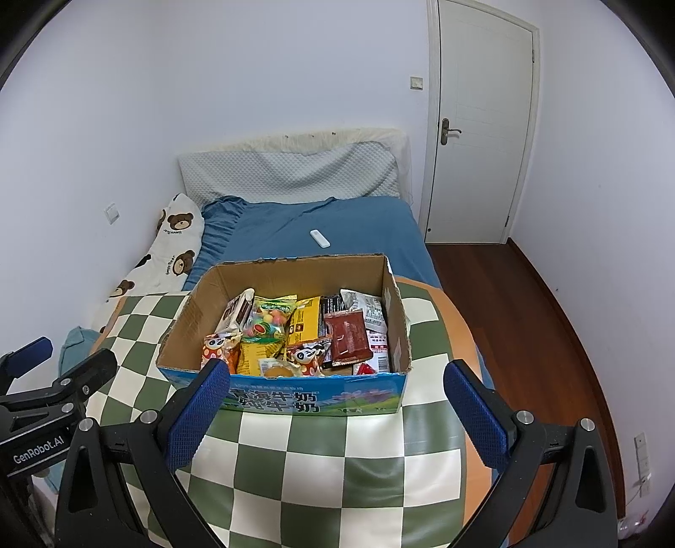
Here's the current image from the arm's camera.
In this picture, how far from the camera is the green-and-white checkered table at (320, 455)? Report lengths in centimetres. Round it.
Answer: 28 cm.
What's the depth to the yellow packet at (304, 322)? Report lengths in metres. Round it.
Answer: Close to 0.41 m.
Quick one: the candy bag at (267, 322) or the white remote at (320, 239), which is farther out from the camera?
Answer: The white remote lies farther out.
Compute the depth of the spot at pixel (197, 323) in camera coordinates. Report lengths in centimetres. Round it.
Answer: The camera is 38 cm from the spot at pixel (197, 323).
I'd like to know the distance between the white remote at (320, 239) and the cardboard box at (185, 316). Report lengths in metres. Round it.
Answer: I'd say 0.94 m.
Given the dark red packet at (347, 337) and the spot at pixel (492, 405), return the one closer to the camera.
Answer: It looks like the spot at pixel (492, 405) is nearer.
